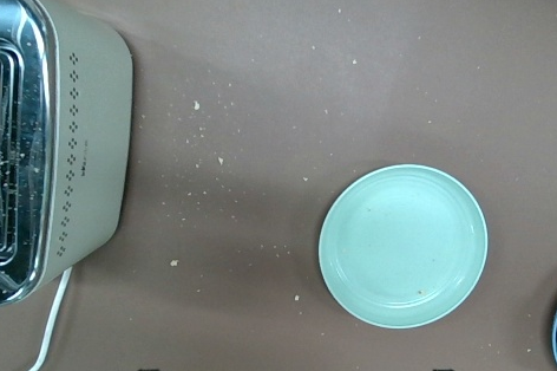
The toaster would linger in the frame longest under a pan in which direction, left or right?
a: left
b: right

a: left

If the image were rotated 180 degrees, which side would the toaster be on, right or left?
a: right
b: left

a: right

